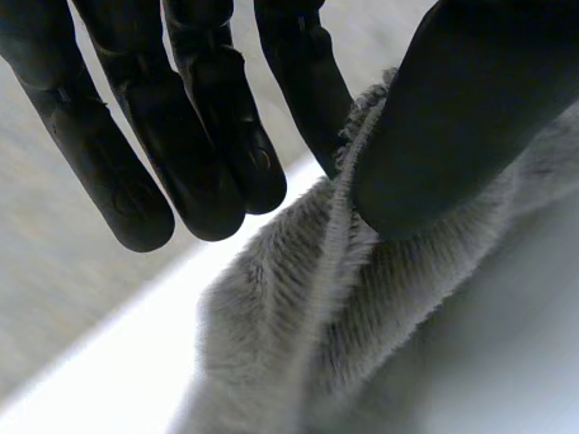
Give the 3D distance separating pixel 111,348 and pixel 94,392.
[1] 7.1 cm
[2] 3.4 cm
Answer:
1
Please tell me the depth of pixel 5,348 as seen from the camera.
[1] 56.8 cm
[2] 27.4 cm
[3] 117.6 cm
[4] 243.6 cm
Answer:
1
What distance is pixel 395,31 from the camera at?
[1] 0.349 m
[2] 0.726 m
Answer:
2
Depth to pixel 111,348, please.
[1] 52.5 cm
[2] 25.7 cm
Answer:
1
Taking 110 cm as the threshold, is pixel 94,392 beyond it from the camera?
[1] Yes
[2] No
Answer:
2
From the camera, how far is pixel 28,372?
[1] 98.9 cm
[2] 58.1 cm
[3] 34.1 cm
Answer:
2
